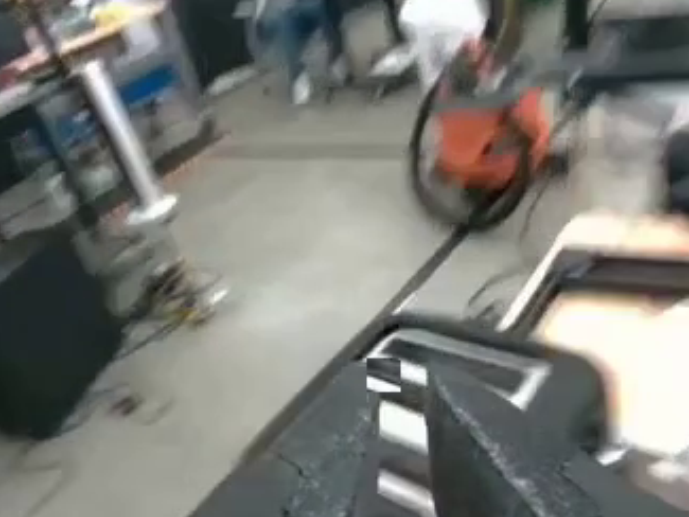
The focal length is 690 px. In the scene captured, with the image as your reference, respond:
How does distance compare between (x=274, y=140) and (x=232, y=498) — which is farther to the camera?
(x=274, y=140)

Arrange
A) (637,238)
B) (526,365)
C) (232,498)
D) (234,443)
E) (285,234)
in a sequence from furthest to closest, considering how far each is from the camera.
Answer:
(285,234) → (234,443) → (637,238) → (526,365) → (232,498)

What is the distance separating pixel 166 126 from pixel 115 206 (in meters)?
1.35

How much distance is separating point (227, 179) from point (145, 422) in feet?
6.97

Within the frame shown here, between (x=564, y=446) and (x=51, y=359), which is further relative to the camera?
(x=51, y=359)

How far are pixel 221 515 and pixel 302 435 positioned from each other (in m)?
0.02

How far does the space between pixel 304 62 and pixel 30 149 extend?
2.24 m

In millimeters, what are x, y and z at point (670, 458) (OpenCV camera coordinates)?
(247, 152, 517)

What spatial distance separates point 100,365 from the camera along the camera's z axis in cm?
262.4

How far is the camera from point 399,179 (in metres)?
3.42

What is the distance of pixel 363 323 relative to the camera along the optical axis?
7.964ft

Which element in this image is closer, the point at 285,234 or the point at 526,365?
the point at 526,365

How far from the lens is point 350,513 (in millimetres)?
62

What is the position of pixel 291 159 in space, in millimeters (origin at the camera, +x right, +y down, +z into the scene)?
(-316, -584, 4097)

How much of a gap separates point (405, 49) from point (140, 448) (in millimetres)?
3489

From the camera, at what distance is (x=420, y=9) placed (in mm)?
3579

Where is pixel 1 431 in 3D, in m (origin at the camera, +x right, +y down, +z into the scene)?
(-1.235, 0.621, 2.434)

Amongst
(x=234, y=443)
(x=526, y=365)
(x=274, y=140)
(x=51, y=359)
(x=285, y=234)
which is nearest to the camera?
(x=526, y=365)

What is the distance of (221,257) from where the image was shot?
3215 millimetres

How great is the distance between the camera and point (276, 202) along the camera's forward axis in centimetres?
361.4

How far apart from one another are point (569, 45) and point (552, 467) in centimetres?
126.0

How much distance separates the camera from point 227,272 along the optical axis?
10.031 feet

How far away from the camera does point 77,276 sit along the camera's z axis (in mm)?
2575
